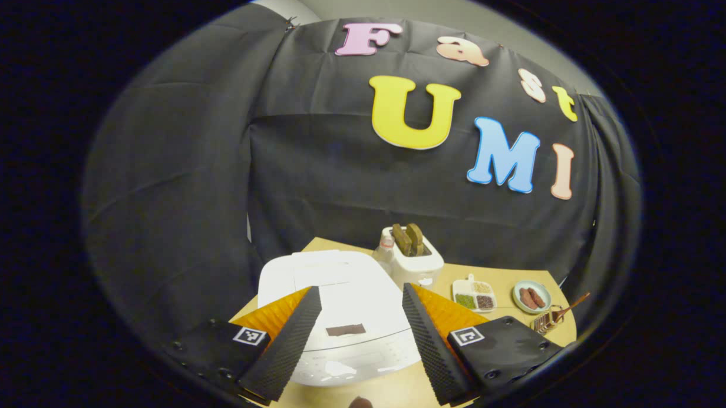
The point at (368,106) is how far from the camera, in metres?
0.635 m, roughly.
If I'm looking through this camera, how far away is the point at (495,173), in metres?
Estimated at 0.633 m.
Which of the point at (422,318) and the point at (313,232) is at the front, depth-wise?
That would be the point at (422,318).
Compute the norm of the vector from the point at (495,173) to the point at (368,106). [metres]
Roughly 0.597 m.
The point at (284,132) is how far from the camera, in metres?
Around 0.710 m.
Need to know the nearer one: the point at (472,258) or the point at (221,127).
Closer: the point at (221,127)
